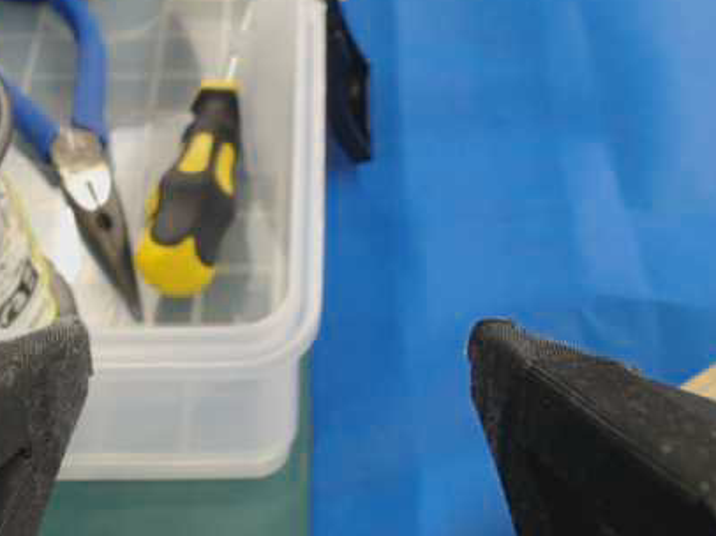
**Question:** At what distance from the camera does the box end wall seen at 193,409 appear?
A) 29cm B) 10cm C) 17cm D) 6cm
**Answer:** A

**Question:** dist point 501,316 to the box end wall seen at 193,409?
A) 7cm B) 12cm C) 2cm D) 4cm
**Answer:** B

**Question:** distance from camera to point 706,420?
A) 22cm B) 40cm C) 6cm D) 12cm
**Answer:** D

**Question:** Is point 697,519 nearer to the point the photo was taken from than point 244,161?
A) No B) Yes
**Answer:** B

